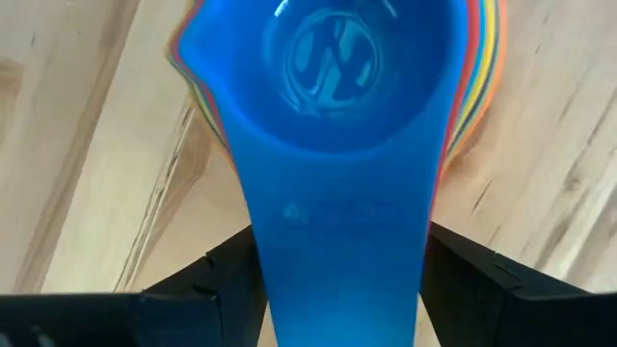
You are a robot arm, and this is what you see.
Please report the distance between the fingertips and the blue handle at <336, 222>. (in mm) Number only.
38
